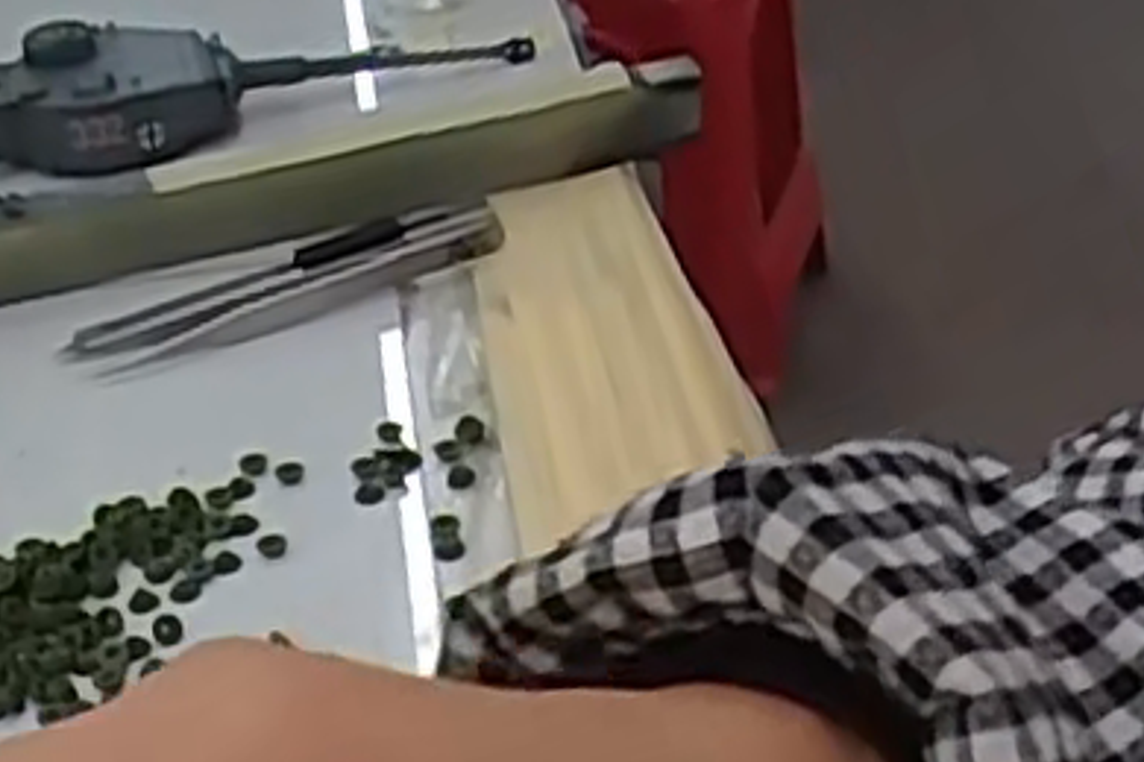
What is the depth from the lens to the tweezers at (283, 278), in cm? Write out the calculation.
Edges: (64, 350), (497, 217)
Physical size parallel to the image plane ≈ 13.0 cm
Apparent size = √((497 - 64)² + (350 - 217)²) = 453 px
Focal length ≈ 1750 px
Depth = focal length · physical size / apparent size = 1750 · 13.0 / 453 = 50.2 cm
